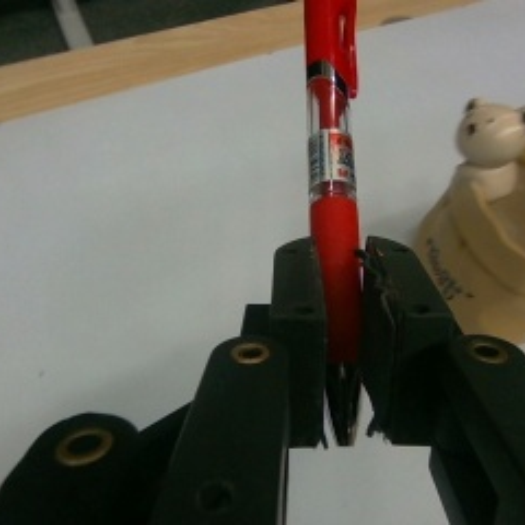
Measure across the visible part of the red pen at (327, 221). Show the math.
Real size ≈ 1.1 cm
Endpoints: (310, 222), (356, 221)
Size in the image = √((356 − 310)² + (222 − 221)²) = 46 px
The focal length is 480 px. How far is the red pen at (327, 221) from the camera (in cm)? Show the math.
Depth = focal length × real size ÷ size in the image = 480 × 1.1 ÷ 46 = 11.5 cm
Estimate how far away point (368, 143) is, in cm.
31.8
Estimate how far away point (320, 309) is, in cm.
8.1
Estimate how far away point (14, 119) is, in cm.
34.1
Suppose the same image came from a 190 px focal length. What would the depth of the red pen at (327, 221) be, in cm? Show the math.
Depth = focal length × real size ÷ size in the image = 190 × 1.1 ÷ 46 = 4.5 cm
